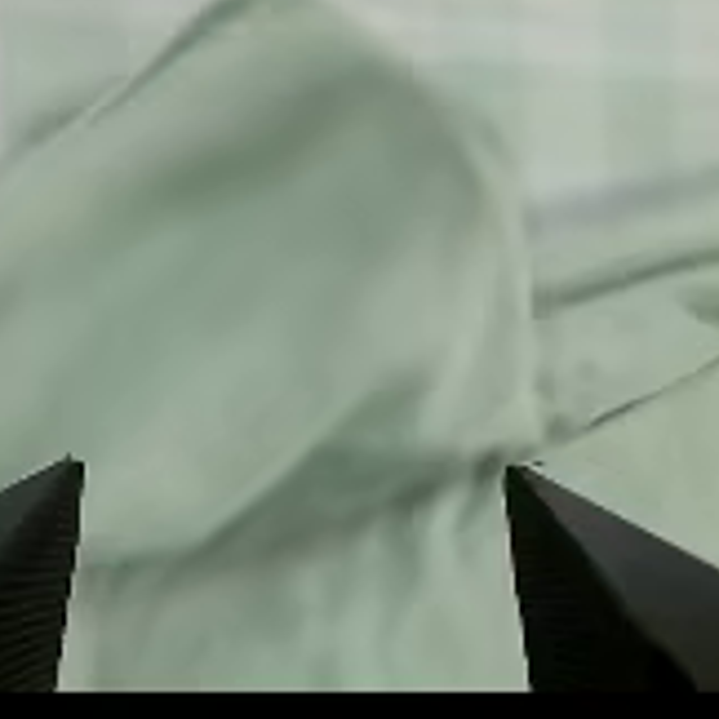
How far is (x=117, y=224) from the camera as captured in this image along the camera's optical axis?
0.322 m

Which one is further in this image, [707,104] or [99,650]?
[707,104]

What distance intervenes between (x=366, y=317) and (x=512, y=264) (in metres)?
0.067

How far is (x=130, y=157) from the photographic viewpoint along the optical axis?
32.4cm

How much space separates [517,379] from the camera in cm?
40.2

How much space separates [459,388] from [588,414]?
0.063 meters

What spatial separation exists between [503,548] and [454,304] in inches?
3.66

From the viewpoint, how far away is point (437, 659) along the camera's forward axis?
387 mm

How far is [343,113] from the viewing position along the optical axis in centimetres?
36.0

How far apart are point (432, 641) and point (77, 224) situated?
0.193m

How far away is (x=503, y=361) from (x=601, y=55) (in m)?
0.129

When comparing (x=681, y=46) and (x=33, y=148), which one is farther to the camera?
(x=681, y=46)

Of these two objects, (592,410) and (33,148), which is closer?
(33,148)

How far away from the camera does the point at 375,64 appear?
367mm

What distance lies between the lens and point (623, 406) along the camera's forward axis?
43.0cm

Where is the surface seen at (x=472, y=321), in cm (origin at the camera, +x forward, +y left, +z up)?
(39.1, -4.1, 1.4)

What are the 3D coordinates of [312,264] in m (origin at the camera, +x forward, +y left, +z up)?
(0.357, 0.016, 0.032)

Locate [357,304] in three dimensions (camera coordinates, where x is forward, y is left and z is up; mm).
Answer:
(366, 1, 19)

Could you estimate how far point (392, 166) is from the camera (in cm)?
37.1

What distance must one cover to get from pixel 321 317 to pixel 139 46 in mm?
105

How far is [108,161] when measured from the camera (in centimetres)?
32.1
